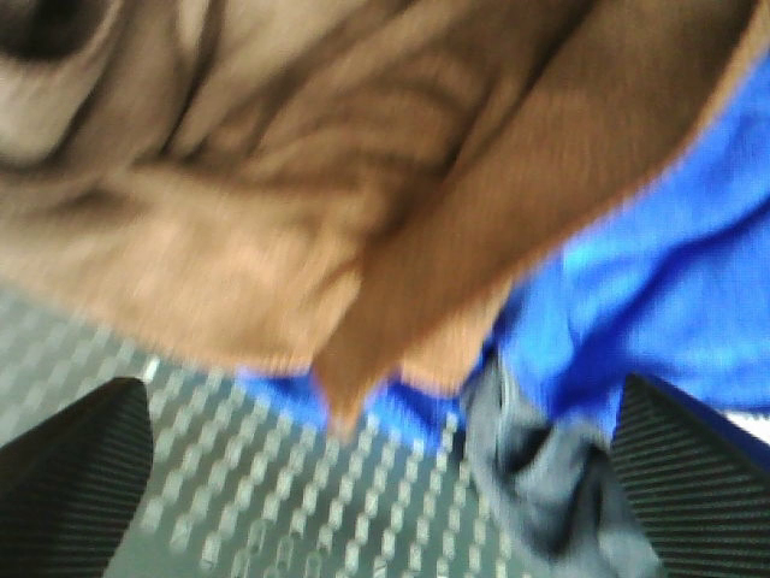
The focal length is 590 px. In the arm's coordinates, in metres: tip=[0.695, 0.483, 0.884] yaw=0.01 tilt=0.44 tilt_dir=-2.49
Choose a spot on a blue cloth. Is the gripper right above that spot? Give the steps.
Blue cloth: at (650, 290)
Going straight down, the gripper lands at: (417, 344)
Offset right in the picture ≈ 0.054 m
Offset up in the picture ≈ -0.012 m, after correcting for the viewing angle (in raw pixels, the point is above the landing spot)
Picture right, in the arm's axes = (cos(yaw), sin(yaw)) = (cos(0.01), sin(0.01)) = (1.000, 0.010)
Picture up, in the arm's axes = (-sin(yaw), cos(yaw)) = (-0.010, 1.000)
Move = offset right * picture right + offset up * picture up = 0.054 * (1.000, 0.010) + (-0.012) * (-0.010, 1.000) = (0.054, -0.011) m
New position = tip + move = (0.695, 0.483) + (0.054, -0.011) = (0.749, 0.472) m
Length of the move = sqrt(0.054^2 + (-0.011)^2) = 0.055 m
Lined up (within 0.02 m)? 0.055 >= 0.02, so no
